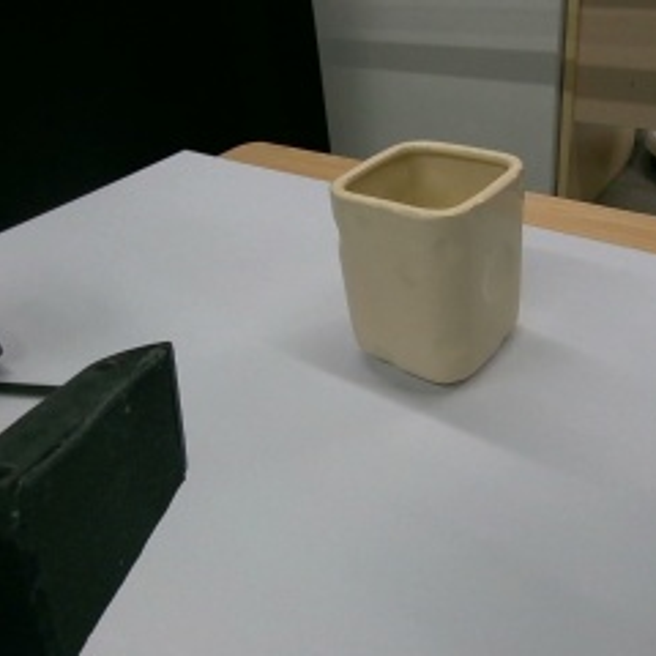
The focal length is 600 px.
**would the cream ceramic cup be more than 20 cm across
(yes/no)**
no

